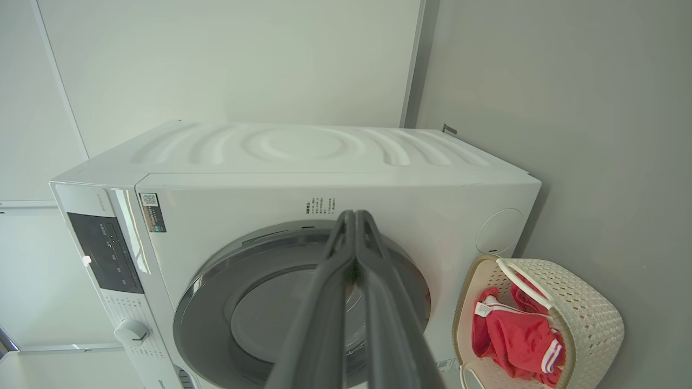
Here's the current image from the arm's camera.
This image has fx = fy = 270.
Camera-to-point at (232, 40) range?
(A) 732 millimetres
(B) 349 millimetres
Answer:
(A) 732 millimetres
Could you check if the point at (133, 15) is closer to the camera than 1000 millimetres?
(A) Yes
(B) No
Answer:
(A) Yes
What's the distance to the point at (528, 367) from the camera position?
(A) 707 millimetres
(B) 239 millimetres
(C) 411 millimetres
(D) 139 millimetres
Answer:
(C) 411 millimetres
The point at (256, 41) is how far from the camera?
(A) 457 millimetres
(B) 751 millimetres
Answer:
(B) 751 millimetres
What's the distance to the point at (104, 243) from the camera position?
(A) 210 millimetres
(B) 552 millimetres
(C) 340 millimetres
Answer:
(C) 340 millimetres
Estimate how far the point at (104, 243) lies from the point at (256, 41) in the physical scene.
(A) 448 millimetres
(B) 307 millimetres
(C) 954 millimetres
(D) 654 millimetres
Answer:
(D) 654 millimetres
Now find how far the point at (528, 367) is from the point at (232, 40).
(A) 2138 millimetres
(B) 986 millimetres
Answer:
(B) 986 millimetres
